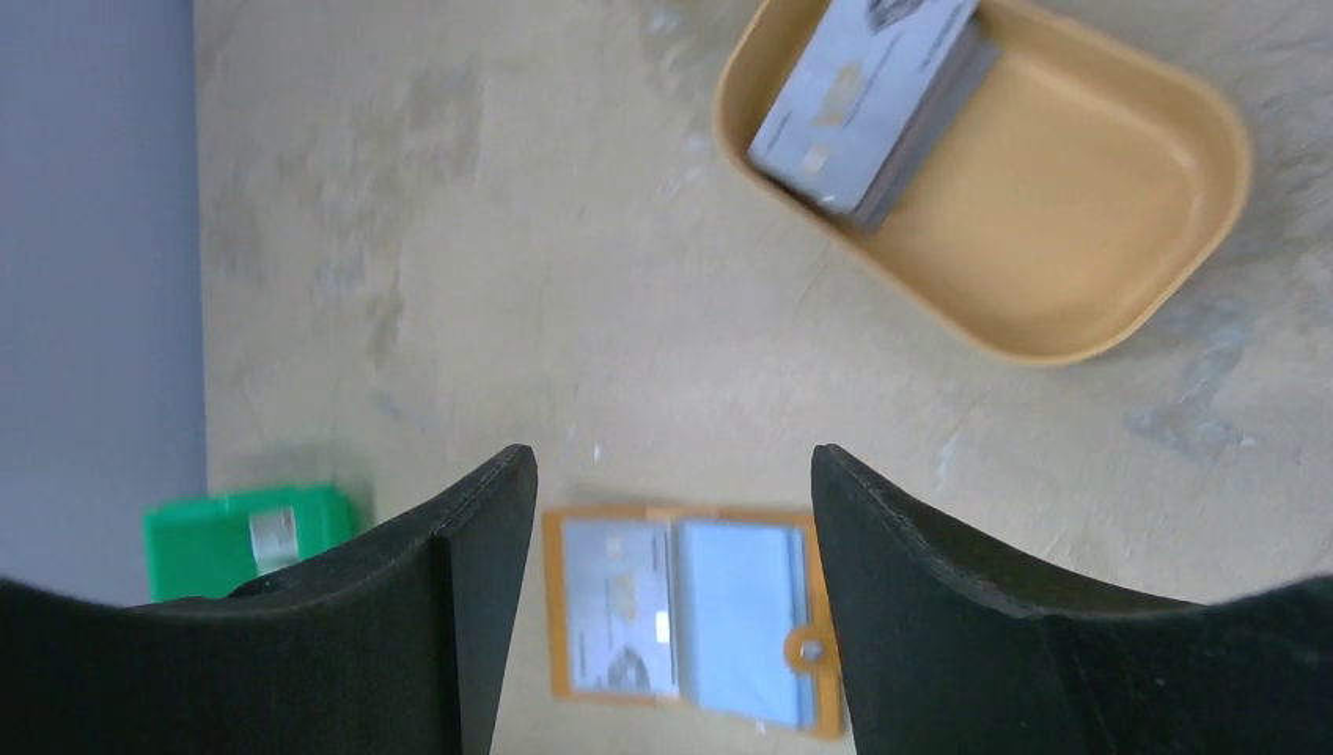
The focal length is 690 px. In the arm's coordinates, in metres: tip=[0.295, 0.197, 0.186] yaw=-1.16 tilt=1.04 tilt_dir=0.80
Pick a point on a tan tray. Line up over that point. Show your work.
Tan tray: pixel (1071, 205)
Going straight down, the gripper lands at: (895, 432)
Gap right in the image: about 0.069 m
Gap up in the image: about 0.087 m
Image right, in the arm's axes = (cos(yaw), sin(yaw)) = (cos(-1.16), sin(-1.16)) = (0.399, -0.917)
Image up, in the arm's axes = (-sin(yaw), cos(yaw)) = (0.917, 0.399)
Move = gap right * image right + gap up * image up = 0.069 * (0.399, -0.917) + 0.087 * (0.917, 0.399) = (0.107, -0.029) m
Goal = tip + move = (0.295, 0.197) + (0.107, -0.029) = (0.402, 0.168) m
Length of the move = sqrt(0.107^2 + (-0.029)^2) = 0.111 m
Already lined up (within 0.02 m)? 0.111 >= 0.02, so no
